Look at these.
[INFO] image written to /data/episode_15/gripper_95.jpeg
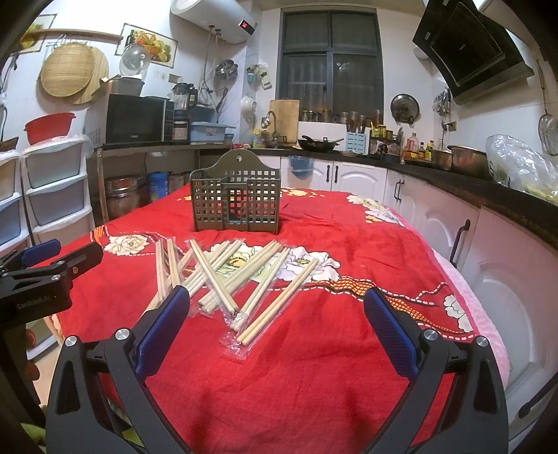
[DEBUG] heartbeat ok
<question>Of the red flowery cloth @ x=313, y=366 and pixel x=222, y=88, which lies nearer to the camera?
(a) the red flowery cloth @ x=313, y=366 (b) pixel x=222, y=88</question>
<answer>(a)</answer>
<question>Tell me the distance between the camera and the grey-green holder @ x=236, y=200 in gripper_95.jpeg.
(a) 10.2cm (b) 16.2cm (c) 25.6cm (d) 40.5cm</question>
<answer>(d)</answer>
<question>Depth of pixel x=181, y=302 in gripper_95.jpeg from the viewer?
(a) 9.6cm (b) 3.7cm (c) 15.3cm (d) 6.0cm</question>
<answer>(a)</answer>
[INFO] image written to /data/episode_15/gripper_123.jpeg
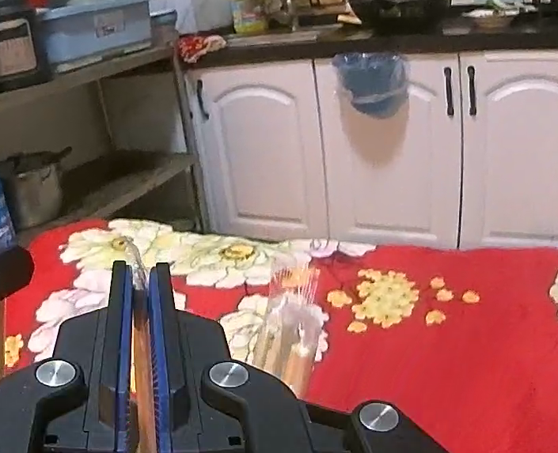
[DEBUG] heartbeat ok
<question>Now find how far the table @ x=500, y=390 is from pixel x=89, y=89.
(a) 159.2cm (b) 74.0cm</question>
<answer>(a)</answer>
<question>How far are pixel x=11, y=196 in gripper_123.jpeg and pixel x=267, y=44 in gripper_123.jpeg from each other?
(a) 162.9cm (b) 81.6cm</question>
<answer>(b)</answer>
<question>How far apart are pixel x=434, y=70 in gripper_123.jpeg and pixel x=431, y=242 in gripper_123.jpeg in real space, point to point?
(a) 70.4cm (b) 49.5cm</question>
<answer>(b)</answer>
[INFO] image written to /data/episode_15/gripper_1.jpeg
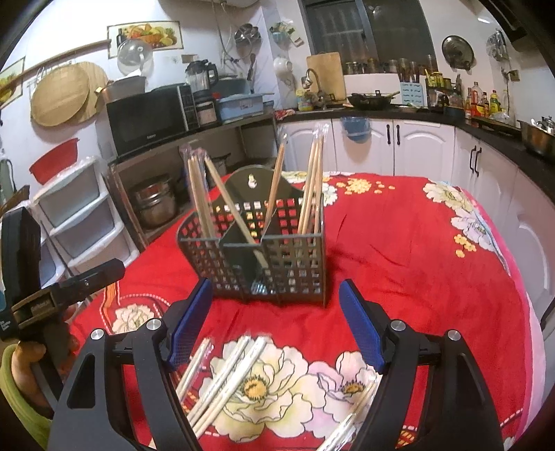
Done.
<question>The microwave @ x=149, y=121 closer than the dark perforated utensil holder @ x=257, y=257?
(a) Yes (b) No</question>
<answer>(b)</answer>
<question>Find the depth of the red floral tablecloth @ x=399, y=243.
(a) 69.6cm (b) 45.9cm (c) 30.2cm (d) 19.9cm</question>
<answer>(c)</answer>
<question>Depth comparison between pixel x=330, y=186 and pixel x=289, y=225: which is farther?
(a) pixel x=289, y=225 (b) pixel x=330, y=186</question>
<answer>(b)</answer>
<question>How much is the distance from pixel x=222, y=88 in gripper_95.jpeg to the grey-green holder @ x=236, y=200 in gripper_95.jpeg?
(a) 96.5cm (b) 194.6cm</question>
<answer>(b)</answer>
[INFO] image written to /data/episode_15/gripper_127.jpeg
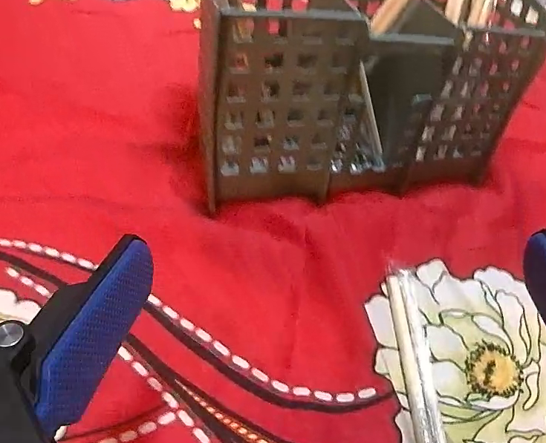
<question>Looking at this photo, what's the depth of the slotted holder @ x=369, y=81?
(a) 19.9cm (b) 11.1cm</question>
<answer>(a)</answer>
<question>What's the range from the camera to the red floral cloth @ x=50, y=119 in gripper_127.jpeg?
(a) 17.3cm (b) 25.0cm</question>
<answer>(b)</answer>
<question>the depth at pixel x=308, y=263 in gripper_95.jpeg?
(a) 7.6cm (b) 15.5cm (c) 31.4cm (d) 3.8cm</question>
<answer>(c)</answer>
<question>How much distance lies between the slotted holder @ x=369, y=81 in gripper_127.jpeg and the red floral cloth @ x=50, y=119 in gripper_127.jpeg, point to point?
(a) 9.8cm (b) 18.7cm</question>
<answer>(b)</answer>
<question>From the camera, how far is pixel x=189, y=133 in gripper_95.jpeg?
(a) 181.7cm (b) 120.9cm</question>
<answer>(b)</answer>
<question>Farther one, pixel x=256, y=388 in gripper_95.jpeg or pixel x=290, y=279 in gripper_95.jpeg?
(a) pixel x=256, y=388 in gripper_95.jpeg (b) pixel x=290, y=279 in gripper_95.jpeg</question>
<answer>(b)</answer>
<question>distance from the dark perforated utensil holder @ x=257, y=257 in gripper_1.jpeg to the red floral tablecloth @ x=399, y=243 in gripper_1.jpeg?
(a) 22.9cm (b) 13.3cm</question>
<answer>(a)</answer>
